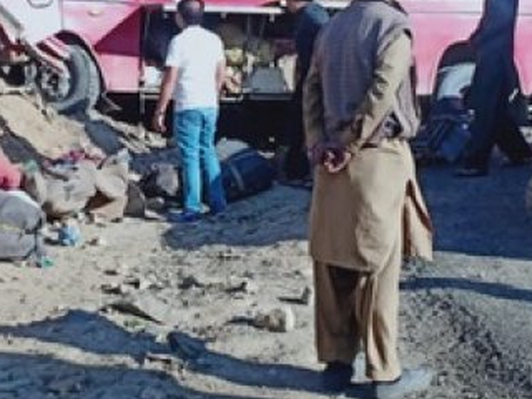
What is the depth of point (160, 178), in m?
11.422
